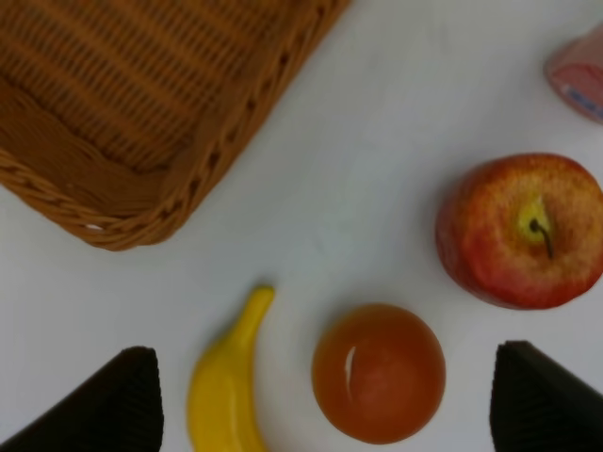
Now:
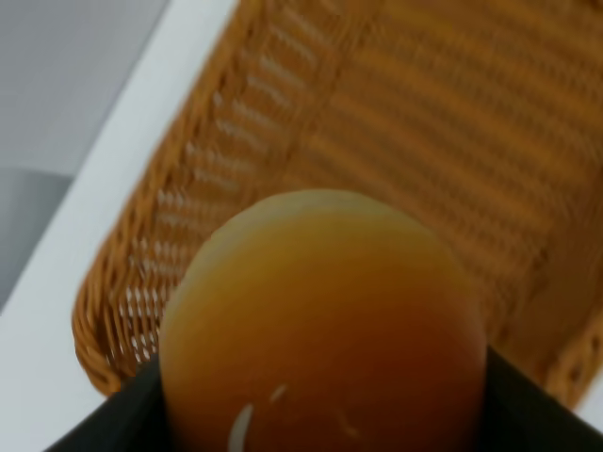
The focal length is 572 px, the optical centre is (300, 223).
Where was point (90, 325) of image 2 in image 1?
out of view
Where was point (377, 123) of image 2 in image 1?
out of view
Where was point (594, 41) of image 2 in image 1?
out of view
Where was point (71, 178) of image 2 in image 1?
out of view
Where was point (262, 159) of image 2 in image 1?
out of view
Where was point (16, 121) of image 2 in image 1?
out of view
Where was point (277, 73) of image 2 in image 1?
out of view
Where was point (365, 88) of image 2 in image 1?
out of view
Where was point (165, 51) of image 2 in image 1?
out of view
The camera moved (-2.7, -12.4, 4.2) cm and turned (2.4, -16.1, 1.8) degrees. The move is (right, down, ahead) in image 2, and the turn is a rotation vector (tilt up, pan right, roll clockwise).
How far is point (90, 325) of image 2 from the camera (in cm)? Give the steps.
Match in image 1: out of view, so can't triangulate
Depth by eye ≈ 26.5 cm
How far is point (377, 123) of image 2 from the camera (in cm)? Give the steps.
Match in image 1: out of view, so can't triangulate
Depth by eye ≈ 27.4 cm
